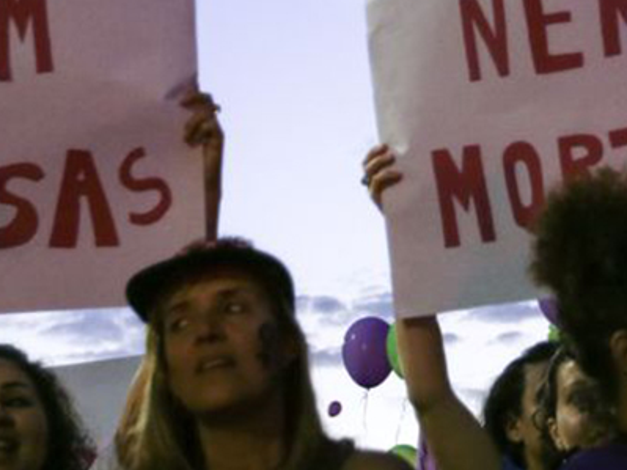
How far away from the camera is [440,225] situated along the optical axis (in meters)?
3.92

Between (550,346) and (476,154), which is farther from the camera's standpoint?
(550,346)

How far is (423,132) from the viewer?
13.2 ft

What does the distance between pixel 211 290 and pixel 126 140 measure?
75 centimetres

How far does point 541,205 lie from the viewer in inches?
155

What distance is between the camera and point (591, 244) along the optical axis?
9.46ft

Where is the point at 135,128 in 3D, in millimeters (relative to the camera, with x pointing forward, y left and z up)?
(4055, 329, 199)

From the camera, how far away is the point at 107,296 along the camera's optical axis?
13.1 feet

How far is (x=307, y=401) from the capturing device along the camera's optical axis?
3337 millimetres

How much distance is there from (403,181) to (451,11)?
1.19 ft

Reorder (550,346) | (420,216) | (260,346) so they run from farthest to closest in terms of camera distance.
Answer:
(550,346), (420,216), (260,346)

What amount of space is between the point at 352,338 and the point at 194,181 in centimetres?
708

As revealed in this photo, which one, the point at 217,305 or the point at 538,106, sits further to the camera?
the point at 538,106

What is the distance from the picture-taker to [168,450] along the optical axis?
3277 millimetres

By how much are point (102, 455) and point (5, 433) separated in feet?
0.67

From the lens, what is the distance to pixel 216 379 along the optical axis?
10.7 ft

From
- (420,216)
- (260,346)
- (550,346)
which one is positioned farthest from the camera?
(550,346)

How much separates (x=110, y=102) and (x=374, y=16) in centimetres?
53

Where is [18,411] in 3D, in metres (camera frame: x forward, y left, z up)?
(3.87, 0.52, -0.31)

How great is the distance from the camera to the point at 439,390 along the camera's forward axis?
3571mm

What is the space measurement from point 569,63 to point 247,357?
1.10m

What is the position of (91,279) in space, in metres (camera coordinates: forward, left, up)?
(3.97, 0.40, -0.08)

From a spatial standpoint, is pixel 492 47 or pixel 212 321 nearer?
pixel 212 321
